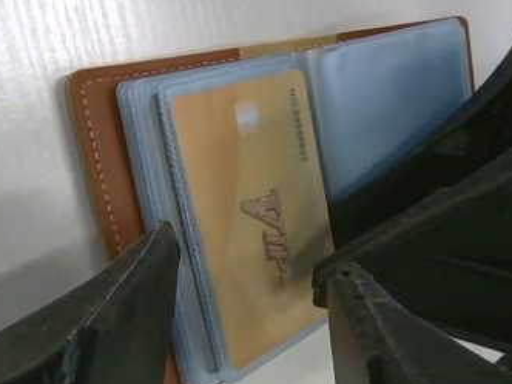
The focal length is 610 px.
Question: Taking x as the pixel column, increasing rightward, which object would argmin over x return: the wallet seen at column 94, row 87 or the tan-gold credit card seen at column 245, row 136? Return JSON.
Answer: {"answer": "the wallet"}

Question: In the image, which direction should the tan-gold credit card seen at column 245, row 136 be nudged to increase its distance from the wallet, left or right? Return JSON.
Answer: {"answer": "right"}

